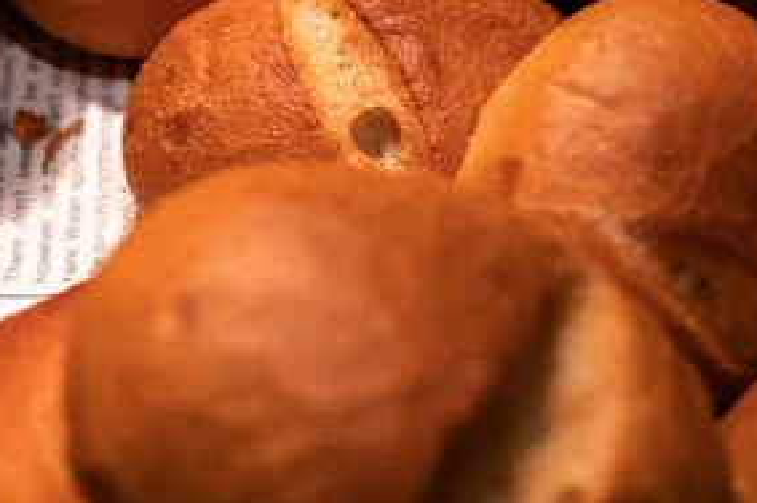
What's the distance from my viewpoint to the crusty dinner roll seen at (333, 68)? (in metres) 0.476
